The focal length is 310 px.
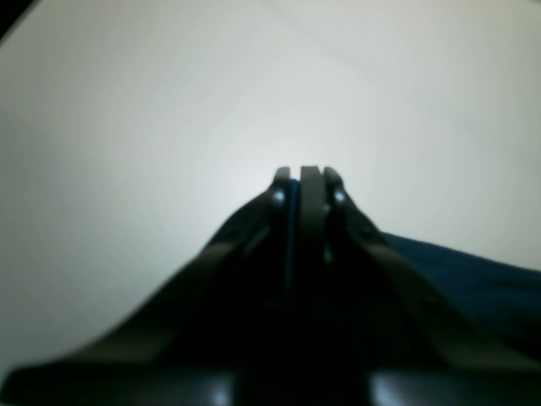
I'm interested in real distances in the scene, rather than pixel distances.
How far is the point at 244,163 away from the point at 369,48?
0.640ft

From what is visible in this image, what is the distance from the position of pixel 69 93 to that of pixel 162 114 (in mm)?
88

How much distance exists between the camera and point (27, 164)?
0.836ft

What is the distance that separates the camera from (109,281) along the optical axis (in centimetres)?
21.1

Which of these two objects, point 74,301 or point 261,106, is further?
point 261,106

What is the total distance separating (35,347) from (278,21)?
35.4 centimetres

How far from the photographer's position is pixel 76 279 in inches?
8.35

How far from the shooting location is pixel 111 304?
204 mm

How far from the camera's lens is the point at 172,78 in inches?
11.74

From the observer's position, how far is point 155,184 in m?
0.245

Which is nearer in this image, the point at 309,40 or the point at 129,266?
the point at 129,266

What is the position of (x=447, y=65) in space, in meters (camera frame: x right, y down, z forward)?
(0.188, -0.145, 0.308)

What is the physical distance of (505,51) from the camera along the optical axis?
0.319 metres

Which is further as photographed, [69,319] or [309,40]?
[309,40]

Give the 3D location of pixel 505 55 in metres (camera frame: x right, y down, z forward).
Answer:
(0.261, -0.164, 0.315)

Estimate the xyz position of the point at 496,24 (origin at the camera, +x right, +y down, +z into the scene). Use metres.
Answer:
(0.269, -0.213, 0.339)

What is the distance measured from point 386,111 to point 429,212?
0.347 ft

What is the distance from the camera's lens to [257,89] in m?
0.291

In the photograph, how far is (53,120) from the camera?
27.5 cm

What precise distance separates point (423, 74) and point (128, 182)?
0.294 metres

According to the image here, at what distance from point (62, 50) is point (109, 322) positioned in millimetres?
272
